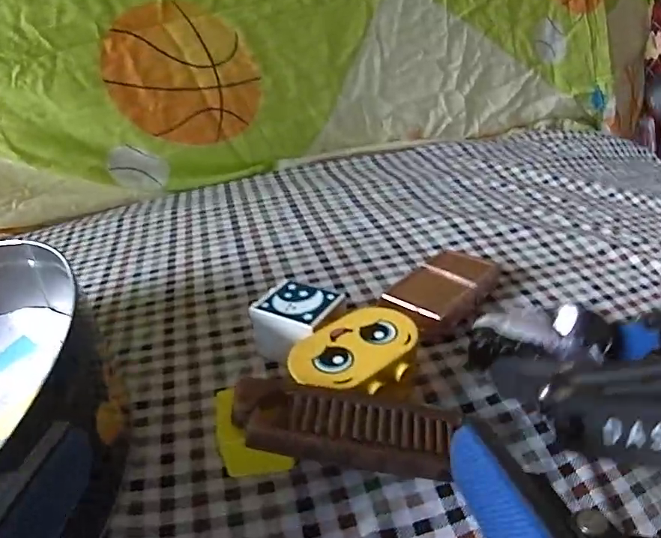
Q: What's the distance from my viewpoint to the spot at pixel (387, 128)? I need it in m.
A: 0.527 meters
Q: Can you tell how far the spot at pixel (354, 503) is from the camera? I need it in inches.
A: 6.3 inches
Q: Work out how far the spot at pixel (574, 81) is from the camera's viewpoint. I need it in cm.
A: 56.4 centimeters
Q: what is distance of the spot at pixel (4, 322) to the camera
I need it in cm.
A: 26.1 centimeters
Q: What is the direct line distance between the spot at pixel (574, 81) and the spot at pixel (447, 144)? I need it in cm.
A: 24.9 centimeters
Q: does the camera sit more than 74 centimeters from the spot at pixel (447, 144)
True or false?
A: false
